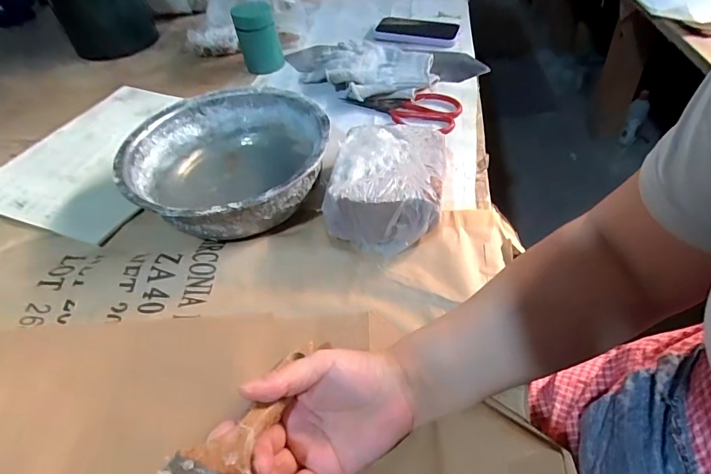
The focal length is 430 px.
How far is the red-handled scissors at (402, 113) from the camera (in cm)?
63.0
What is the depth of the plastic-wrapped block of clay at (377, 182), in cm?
47.4
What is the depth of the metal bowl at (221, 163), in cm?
48.8
